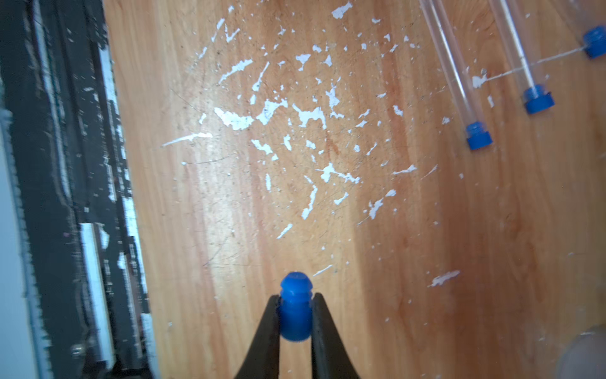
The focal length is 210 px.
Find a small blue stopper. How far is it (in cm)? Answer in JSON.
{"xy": [539, 100], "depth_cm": 18.4}
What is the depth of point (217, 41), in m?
0.20
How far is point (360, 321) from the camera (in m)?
0.21
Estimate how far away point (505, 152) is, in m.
0.20
